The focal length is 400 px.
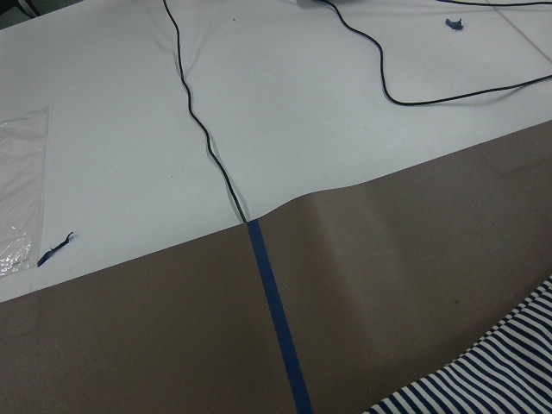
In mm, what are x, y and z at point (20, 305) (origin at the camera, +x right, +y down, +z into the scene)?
(-217, 82, 338)

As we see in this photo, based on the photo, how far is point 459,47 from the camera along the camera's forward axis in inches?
21.62

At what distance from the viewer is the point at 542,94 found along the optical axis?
0.48 m

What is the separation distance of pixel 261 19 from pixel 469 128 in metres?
0.38

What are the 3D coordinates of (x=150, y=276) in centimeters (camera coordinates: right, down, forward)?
(-10.4, 5.5, 33.0)

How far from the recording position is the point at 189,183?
511 mm

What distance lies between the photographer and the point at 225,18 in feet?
2.24

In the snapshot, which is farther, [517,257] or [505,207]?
[505,207]

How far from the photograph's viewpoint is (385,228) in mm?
313

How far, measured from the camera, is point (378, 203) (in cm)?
32.6

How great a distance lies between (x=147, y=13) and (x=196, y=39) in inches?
5.71

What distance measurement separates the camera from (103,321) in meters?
0.32

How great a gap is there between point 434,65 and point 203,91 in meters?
0.33

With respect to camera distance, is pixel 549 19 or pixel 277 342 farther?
pixel 549 19

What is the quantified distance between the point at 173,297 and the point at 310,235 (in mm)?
118

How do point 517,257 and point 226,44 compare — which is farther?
point 226,44

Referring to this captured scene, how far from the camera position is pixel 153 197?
509mm
